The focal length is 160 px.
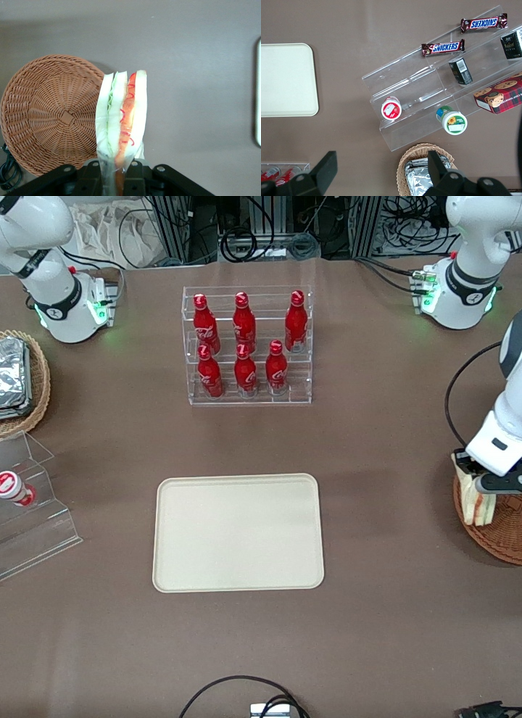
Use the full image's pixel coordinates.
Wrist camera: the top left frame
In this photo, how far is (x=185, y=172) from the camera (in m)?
0.394

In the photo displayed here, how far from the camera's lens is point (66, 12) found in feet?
1.249

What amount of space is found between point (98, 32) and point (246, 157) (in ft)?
1.520

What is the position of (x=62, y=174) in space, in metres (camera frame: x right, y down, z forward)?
(-0.045, 0.048, 0.102)

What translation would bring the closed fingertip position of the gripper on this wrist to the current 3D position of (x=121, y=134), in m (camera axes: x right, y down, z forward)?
(0.003, -0.023, -0.029)

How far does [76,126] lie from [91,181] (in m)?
0.322

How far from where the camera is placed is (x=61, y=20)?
38.4cm

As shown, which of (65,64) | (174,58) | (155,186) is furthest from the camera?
(174,58)

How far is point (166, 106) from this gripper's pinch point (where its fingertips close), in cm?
24.1

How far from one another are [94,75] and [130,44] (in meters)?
0.119

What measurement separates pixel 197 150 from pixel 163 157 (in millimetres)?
86

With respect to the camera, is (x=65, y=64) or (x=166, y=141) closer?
(x=65, y=64)

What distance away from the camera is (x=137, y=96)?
0.157 meters

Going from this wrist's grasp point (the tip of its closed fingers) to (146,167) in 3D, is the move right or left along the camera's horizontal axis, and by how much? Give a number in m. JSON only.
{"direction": "right", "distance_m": 0.023}

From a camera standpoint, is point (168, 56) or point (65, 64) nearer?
point (65, 64)

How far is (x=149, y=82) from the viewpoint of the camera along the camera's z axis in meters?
0.379

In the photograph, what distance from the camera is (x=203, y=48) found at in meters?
0.361

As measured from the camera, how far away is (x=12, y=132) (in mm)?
375

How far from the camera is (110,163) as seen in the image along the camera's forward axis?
0.411ft

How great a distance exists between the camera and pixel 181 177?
99 millimetres

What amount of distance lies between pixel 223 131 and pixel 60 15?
0.484m

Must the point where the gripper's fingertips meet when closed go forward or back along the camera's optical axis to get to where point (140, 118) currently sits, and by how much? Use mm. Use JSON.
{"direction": "back", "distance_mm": 20}

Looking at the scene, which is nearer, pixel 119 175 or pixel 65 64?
pixel 119 175

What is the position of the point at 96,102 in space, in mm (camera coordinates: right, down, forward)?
(-81, 4, 368)

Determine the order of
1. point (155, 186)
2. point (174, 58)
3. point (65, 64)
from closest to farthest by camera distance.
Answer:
point (155, 186)
point (65, 64)
point (174, 58)

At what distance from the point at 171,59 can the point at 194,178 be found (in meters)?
0.298

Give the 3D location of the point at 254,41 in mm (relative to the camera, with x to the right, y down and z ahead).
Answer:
(272, -129, 350)
